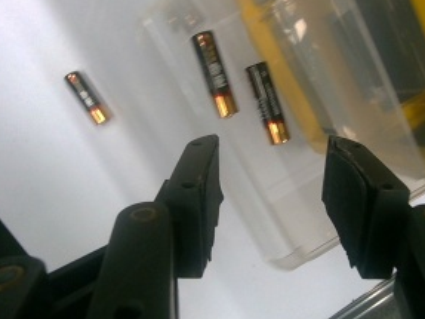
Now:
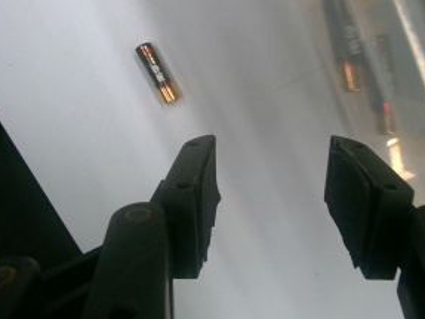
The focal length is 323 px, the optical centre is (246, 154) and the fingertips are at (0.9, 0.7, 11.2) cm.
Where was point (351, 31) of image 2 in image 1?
[215, 68]
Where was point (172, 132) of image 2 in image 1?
[108, 150]
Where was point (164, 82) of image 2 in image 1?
[94, 105]
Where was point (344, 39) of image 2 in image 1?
[210, 75]
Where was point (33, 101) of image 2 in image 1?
out of view
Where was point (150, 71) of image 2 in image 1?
[79, 97]
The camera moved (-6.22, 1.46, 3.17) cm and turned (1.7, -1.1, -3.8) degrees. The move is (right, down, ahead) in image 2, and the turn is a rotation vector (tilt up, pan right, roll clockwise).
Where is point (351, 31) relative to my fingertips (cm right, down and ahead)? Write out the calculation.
Match in image 1: (215, 68)
Lens distortion: small
Without the rotation = (215, 68) rotated by (-1.7, 1.1, 3.8) degrees = (227, 77)
Parallax in x = 227 - 351 = -124 px
Pixels from centre = 227 - 246 = -19 px
Depth = (focal length · move right - pixels from centre · move ahead) / parallax = (323 · (-6.22) - (-19) · 3.17) / (-124) = (-2009.06 - (-60.23)) / (-124) = -1948.83 / (-124) = 15.7 cm
Right of the camera = (x - centre x) · depth / focal length = (351 - 246) · 15.7 / 323 = 5.1 cm
Down from the camera = (y - centre y) · depth / focal length = (31 - 154) · 15.7 / 323 = -6.0 cm
Offset = (right, down, depth) - fingertips = (5.1, -6.0, 15.7) - (0.9, 0.7, 11.2) = (4.2, -6.7, 4.5) cm
Between the fingers? no
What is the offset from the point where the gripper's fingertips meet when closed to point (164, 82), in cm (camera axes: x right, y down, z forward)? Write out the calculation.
Match in image 1: (94, 105)
Lens distortion: small
Without the rotation = (94, 105) rotated by (-1.7, 1.1, 3.8) degrees = (105, 106)
Parallax in x = 105 - 164 = -59 px
Pixels from centre = 105 - 246 = -141 px
Depth = (focal length · move right - pixels from centre · move ahead) / parallax = (323 · (-6.22) - (-141) · 3.17) / (-59) = (-2009.06 - (-446.97)) / (-59) = -1562.09 / (-59) = 26.5 cm
Right of the camera = (x - centre x) · depth / focal length = (164 - 246) · 26.5 / 323 = -6.7 cm
Down from the camera = (y - centre y) · depth / focal length = (82 - 154) · 26.5 / 323 = -5.9 cm
Offset = (right, down, depth) - fingertips = (-6.7, -5.9, 26.5) - (0.9, 0.7, 11.2) = (-7.6, -6.6, 15.3) cm
Between the fingers? no
